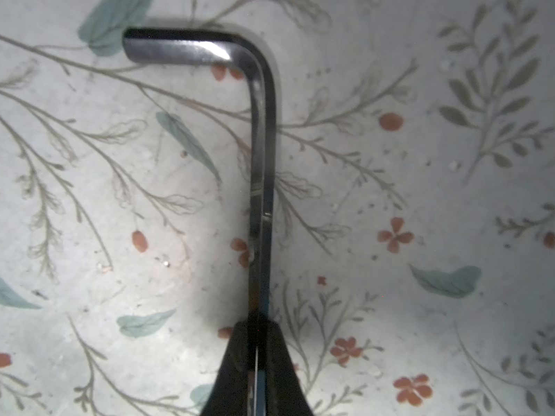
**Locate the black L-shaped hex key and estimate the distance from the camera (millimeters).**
(x=263, y=180), 82mm

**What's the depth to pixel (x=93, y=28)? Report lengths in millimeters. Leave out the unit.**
69

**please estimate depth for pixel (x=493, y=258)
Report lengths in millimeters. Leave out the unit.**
97

